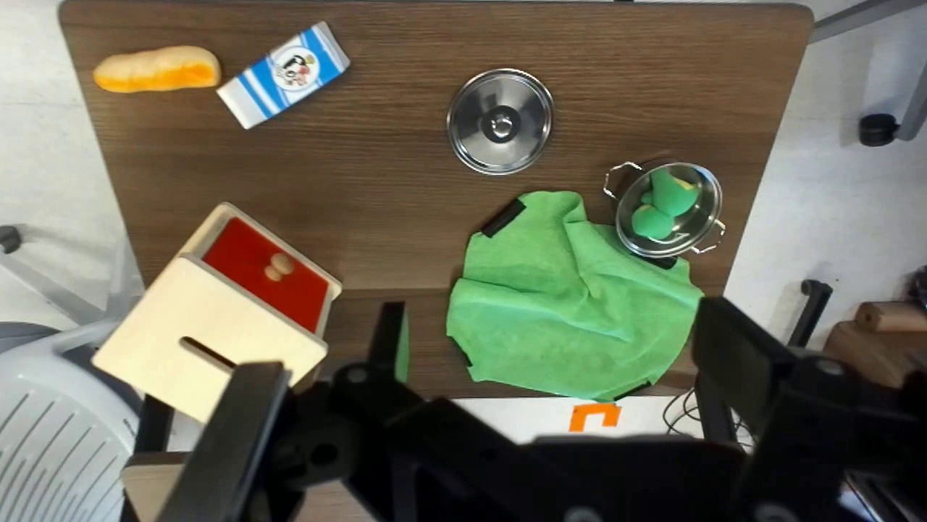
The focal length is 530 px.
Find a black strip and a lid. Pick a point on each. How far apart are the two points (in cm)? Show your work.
Black strip: at (503, 218), depth ≈ 53.0 cm
Lid: at (500, 114), depth ≈ 48.6 cm
Difference across the image ≈ 9.1 cm
Depth difference = 53.0 − 48.6 = 4.4 cm
Straight-line distance = √(difference across the image² + depth difference²) = √(9.1² + 4.4²) = 10.1 cm
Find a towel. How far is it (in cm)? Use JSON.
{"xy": [571, 317], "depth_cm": 58.8}
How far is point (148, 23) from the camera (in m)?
0.436
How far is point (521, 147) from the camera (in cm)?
50.2
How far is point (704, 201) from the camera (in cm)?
53.2
